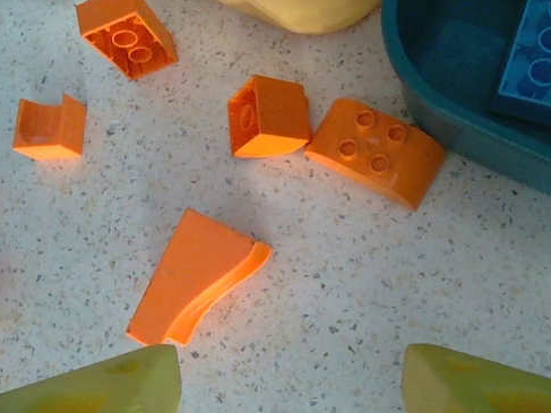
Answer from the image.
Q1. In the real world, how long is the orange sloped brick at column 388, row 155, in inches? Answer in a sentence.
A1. It comes to about 2.3 inches.

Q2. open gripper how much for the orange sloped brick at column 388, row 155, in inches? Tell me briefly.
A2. Maybe 1.3 inches.

